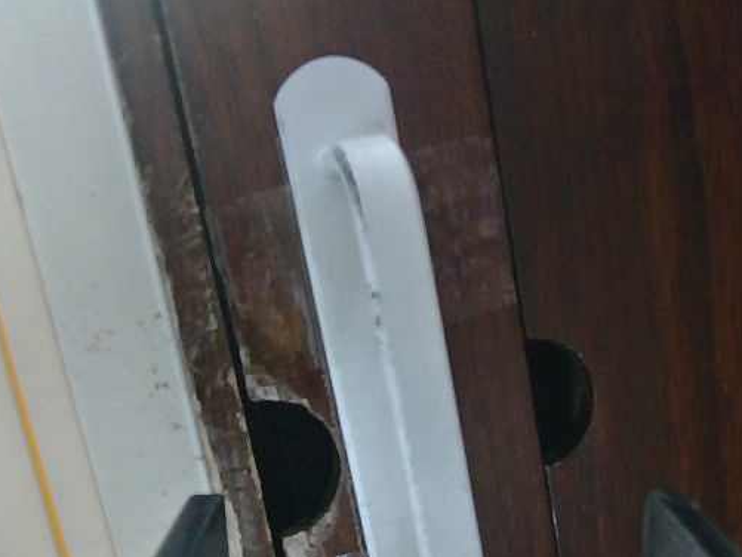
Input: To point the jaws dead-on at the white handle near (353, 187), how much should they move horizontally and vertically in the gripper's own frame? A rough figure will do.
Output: Left: 0.02 meters, up: 0.07 meters
